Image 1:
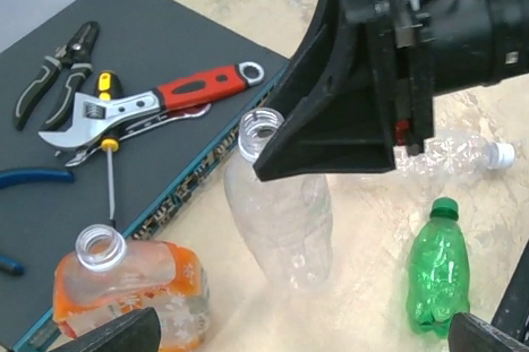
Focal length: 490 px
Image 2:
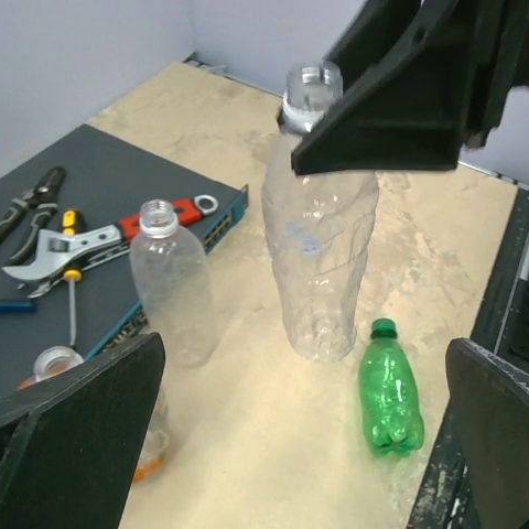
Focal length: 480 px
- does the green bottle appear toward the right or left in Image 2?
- Right
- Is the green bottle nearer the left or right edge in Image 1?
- Right
